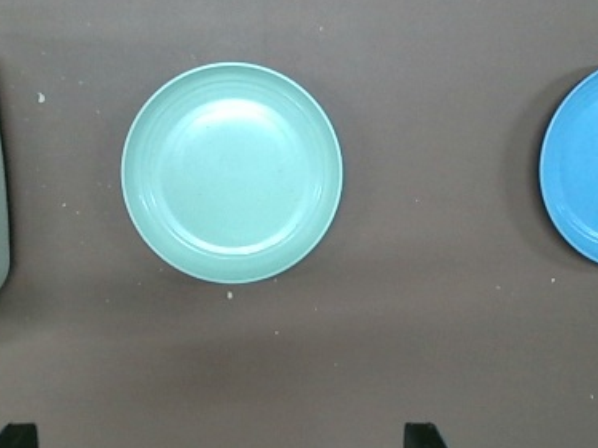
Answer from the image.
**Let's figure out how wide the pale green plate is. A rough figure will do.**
Around 20 cm

